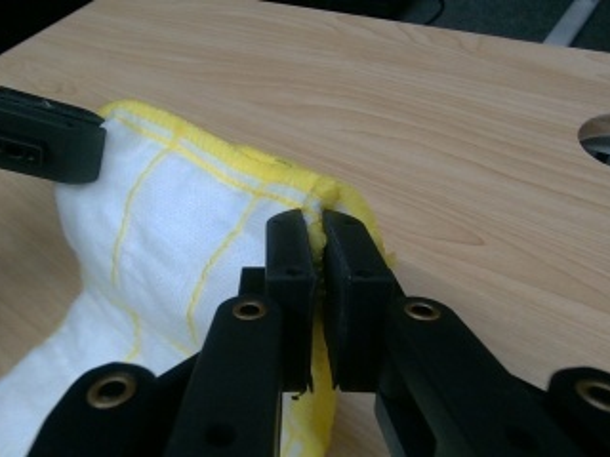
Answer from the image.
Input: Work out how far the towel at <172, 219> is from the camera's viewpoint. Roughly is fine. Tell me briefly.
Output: The towel at <172, 219> sits 12 cm from the camera.
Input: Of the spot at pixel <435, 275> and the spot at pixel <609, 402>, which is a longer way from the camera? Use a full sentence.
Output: Given the spot at pixel <435, 275> and the spot at pixel <609, 402>, the farther one from the lens is the spot at pixel <435, 275>.
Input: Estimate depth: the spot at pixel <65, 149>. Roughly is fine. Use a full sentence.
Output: By my estimate, the spot at pixel <65, 149> is 14 cm from the camera.
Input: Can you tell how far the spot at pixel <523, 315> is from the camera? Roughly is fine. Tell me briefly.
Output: The depth of the spot at pixel <523, 315> is 18 cm.
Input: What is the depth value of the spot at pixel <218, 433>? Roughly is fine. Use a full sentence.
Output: The spot at pixel <218, 433> lies at roughly 5 cm from the camera.
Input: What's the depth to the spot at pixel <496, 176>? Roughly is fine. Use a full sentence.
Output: The camera is separated from the spot at pixel <496, 176> by 23 cm.
